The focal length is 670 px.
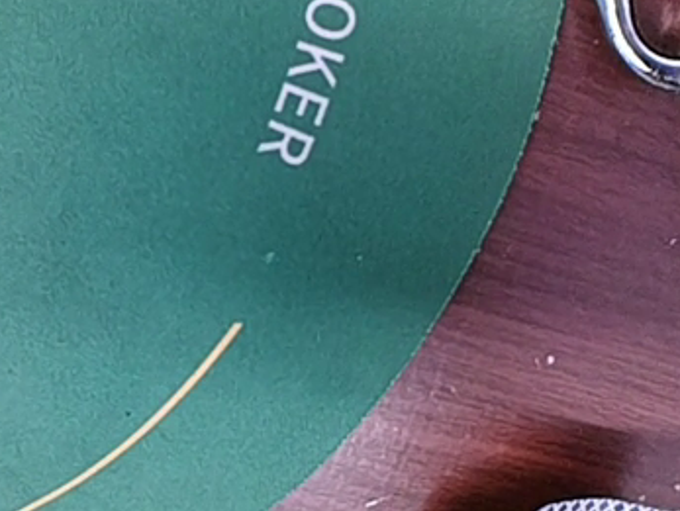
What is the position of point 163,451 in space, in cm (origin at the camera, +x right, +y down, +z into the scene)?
(-4.4, 4.9, 15.7)

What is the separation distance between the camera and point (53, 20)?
133 millimetres

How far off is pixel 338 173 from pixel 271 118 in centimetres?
1.9

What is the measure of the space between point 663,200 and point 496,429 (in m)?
0.070

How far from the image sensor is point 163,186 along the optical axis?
14.2cm

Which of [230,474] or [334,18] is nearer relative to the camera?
[334,18]

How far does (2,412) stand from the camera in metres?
0.154

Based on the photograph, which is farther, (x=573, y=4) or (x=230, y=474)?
(x=230, y=474)

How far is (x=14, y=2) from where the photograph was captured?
0.131 m

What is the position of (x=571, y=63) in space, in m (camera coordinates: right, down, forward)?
(0.052, -0.043, 0.140)

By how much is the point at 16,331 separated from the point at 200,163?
0.206 feet

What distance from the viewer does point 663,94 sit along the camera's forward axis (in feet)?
0.467

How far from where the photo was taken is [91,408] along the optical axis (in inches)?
6.06

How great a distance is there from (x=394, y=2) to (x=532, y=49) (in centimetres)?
3.2

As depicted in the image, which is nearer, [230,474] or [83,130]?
[83,130]

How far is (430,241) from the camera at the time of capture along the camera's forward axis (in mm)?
147

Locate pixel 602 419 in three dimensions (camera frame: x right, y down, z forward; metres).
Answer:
(0.069, 0.042, 0.160)

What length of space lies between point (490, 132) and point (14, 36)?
4.31 inches

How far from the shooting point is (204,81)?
0.451ft

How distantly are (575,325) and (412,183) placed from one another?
0.176ft

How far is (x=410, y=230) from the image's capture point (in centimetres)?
14.6
